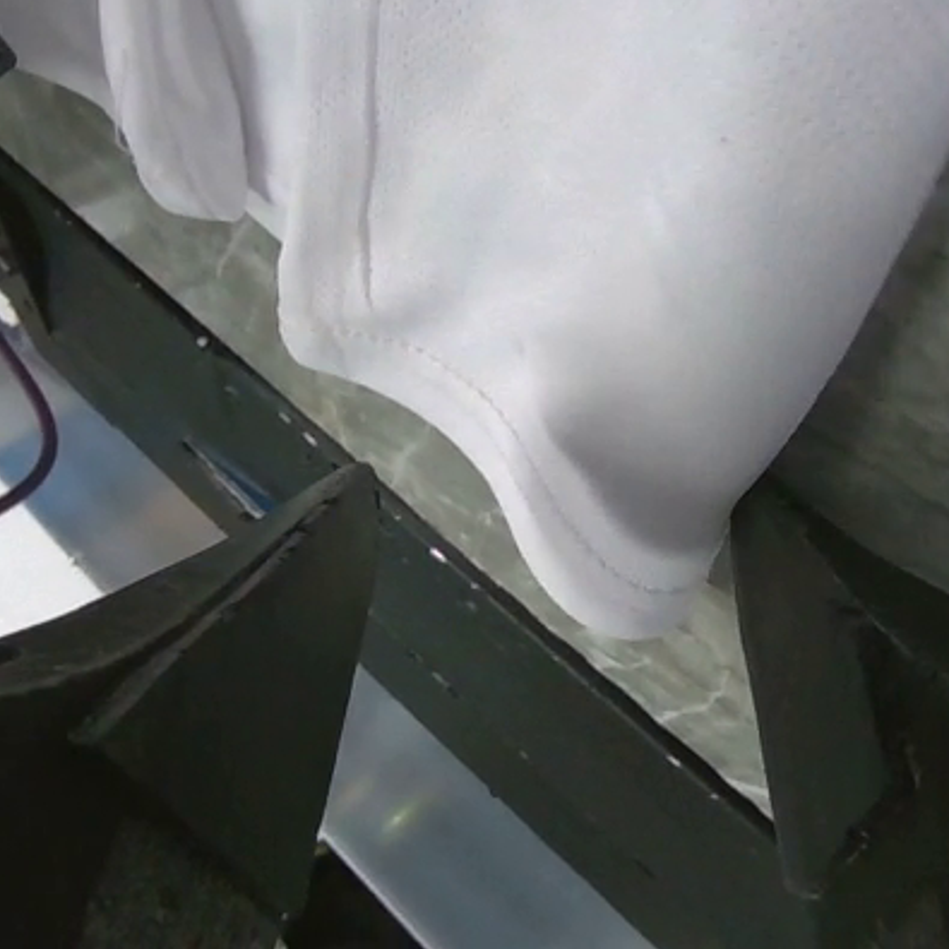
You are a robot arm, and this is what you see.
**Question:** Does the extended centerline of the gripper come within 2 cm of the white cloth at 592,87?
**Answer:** no

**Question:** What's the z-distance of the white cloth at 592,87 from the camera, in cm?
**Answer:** 12.4

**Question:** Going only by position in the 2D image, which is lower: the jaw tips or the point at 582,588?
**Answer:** the point at 582,588

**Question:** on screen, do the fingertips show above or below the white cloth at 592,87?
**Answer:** below

